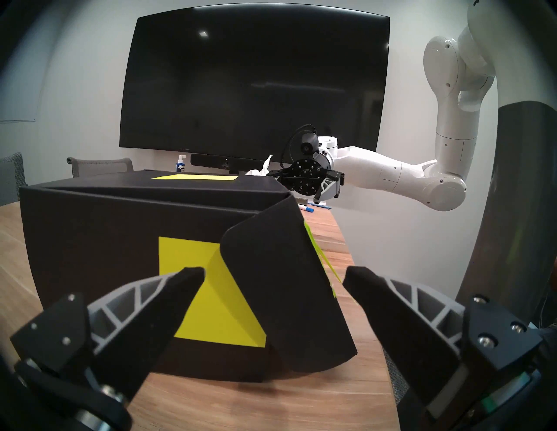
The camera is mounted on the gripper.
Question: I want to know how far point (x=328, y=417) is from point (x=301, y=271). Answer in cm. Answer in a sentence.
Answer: Going straight from point (x=328, y=417) to point (x=301, y=271) covers 12.9 centimeters.

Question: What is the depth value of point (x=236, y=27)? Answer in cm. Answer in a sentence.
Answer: Point (x=236, y=27) has a depth from the camera of 108.6 centimeters.

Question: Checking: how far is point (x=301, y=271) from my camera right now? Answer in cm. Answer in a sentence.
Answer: The distance from the camera to point (x=301, y=271) is 13.6 centimeters.

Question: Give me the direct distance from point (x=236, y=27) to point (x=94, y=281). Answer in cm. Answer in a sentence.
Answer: The vector from point (x=236, y=27) to point (x=94, y=281) has a length of 149.2 centimeters.

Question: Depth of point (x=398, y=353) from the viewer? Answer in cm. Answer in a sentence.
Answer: From the viewpoint of this photo, point (x=398, y=353) is 6.9 centimeters away.

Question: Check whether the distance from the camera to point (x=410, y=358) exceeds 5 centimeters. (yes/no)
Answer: yes

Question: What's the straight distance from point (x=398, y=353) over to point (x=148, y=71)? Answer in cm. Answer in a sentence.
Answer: The segment joining point (x=398, y=353) and point (x=148, y=71) has a length of 171.8 centimeters.

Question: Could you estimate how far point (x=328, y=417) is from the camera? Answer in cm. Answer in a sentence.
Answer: In this image, the depth of point (x=328, y=417) is roughly 14.1 centimeters.

